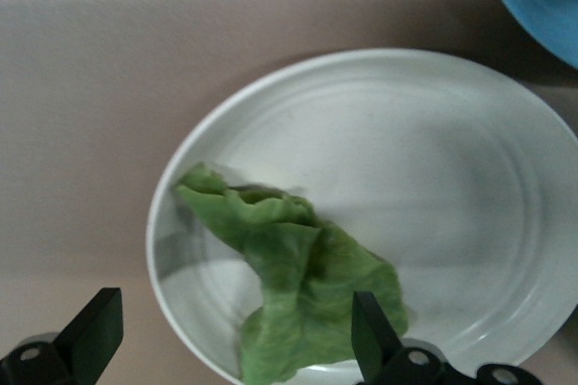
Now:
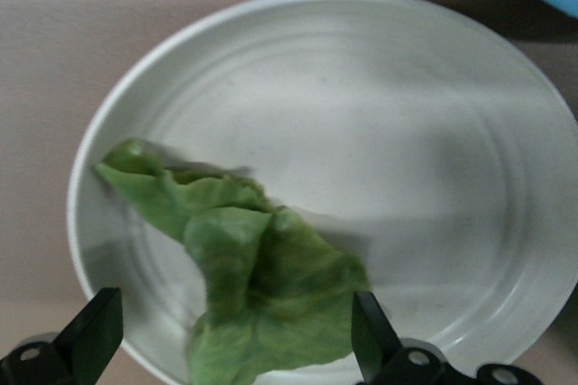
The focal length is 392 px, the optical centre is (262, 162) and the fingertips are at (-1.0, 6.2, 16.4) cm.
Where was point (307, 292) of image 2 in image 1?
[349, 296]
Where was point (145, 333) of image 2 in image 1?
[201, 329]
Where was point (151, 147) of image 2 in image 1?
[218, 169]
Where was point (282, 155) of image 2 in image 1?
[331, 177]
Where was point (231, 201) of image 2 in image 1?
[286, 217]
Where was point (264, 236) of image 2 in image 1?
[314, 247]
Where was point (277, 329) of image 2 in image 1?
[322, 328]
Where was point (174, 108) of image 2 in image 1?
[239, 136]
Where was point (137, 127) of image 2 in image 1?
[208, 153]
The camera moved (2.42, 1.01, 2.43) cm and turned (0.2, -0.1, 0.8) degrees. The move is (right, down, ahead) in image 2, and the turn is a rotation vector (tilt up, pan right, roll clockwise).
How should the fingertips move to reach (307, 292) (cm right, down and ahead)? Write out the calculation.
In image 1: (349, 296)
Lens distortion: small
With the camera's turn undone = (349, 296) rotated by (-0.2, 0.1, -0.8) degrees = (352, 296)
Shift in x = 352 - 307 = 45 px
Pixels from centre = 352 - 262 = 90 px
Depth = (focal length * move right - pixels from centre * move ahead) / shift = (392 * 2.42 - 90 * 2.43) / 45 = (948.64 - 218.7) / 45 = 729.94 / 45 = 16.2 cm
Right of the camera = (x - centre x) * depth / focal length = (307 - 262) * 16.2 / 392 = 1.9 cm
Down from the camera = (y - centre y) * depth / focal length = (292 - 162) * 16.2 / 392 = 5.4 cm
Offset = (right, down, depth) - fingertips = (1.9, 5.4, 16.2) - (-1.0, 6.2, 16.4) = (2.9, -0.8, -0.2) cm
If I closed now, would that point be between the fingertips? maybe
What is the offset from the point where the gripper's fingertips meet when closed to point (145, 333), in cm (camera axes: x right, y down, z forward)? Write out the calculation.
In image 1: (201, 329)
Lens distortion: small
With the camera's turn undone = (201, 329) rotated by (-0.2, 0.1, -0.8) degrees = (204, 331)
Shift in x = 204 - 145 = 59 px
Pixels from centre = 204 - 262 = -58 px
Depth = (focal length * move right - pixels from centre * move ahead) / shift = (392 * 2.42 - (-58) * 2.43) / 59 = (948.64 - (-140.94)) / 59 = 1089.58 / 59 = 18.5 cm
Right of the camera = (x - centre x) * depth / focal length = (145 - 262) * 18.5 / 392 = -5.5 cm
Down from the camera = (y - centre y) * depth / focal length = (333 - 162) * 18.5 / 392 = 8.1 cm
Offset = (right, down, depth) - fingertips = (-5.5, 8.1, 18.5) - (-1.0, 6.2, 16.4) = (-4.5, 1.9, 2.1) cm
If I closed now, would that point be between the fingertips? no
